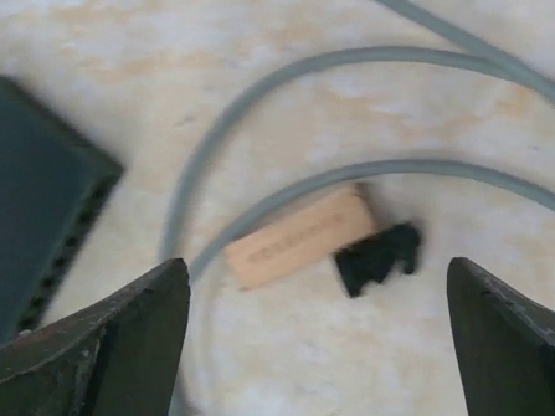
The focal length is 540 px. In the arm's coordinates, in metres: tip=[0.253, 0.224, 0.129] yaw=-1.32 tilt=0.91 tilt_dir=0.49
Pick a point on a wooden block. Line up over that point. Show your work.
Wooden block: at (334, 222)
Where the gripper would land: (386, 239)
Error right in the image ≈ -0.024 m
Error up in the image ≈ 0.007 m
Image right, in the arm's axes = (cos(yaw), sin(yaw)) = (cos(-1.32), sin(-1.32)) = (0.248, -0.969)
Image up, in the arm's axes = (-sin(yaw), cos(yaw)) = (0.969, 0.248)
Move = error right × image right + error up × image up = -0.024 × (0.248, -0.969) + 0.007 × (0.969, 0.248) = (0.001, 0.025) m
Goal = tip + move = (0.253, 0.224) + (0.001, 0.025) = (0.254, 0.249) m
Length of the move = √(0.001² + 0.025²) = 0.025 m
Lined up already (within 0.02 m)? 0.025 ≥ 0.02, so no
